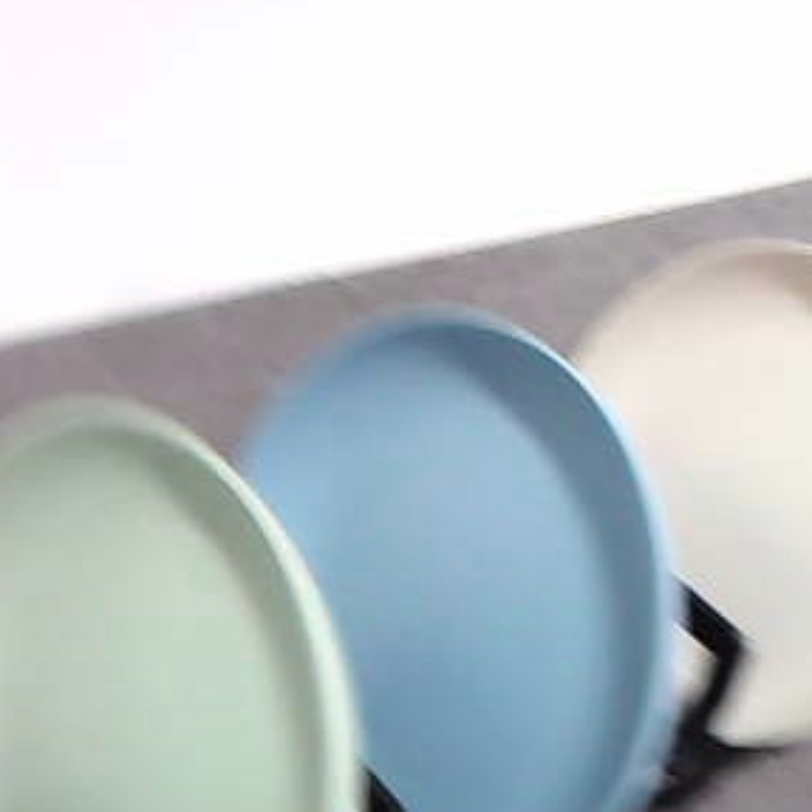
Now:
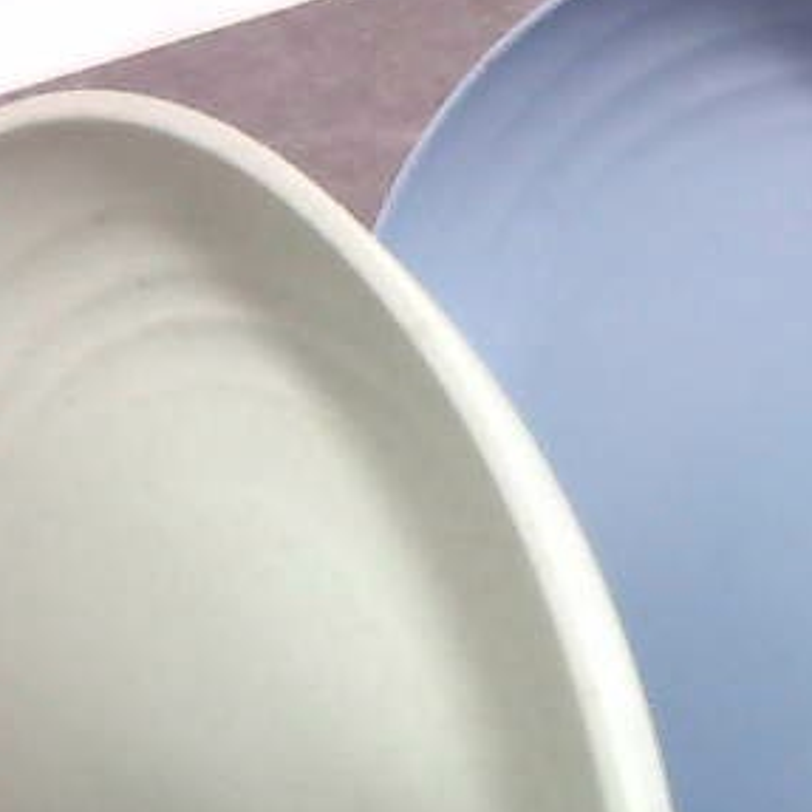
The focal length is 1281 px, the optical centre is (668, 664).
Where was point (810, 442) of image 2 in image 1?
[480, 567]
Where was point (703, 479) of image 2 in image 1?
[427, 587]
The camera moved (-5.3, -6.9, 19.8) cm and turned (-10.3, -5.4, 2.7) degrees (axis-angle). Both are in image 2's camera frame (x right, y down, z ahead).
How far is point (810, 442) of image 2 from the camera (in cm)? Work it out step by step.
Same point in image 1: (480, 567)
Lens distortion: small
With the camera's turn undone = (480, 567) rotated by (10.3, 5.4, -2.7) degrees = (589, 338)
Disparity in x = 589 - 810 = -221 px
Pixels from centre = 589 - 668 = -79 px
Depth = (focal length * move right - pixels from centre * move ahead) / disparity = (1281 * (-5.3) - (-79) * 19.8) / (-221) = (-6789.3 - (-1564.2)) / (-221) = -5225.1 / (-221) = 23.6 cm
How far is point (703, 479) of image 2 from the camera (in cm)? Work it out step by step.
Same point in image 1: (427, 587)
Lens distortion: small
With the camera's turn undone = (427, 587) rotated by (10.3, 5.4, -2.7) degrees = (537, 362)
Disparity in x = 537 - 703 = -166 px
Pixels from centre = 537 - 668 = -131 px
Depth = (focal length * move right - pixels from centre * move ahead) / disparity = (1281 * (-5.3) - (-131) * 19.8) / (-166) = (-6789.3 - (-2593.8)) / (-166) = -4195.5 / (-166) = 25.3 cm
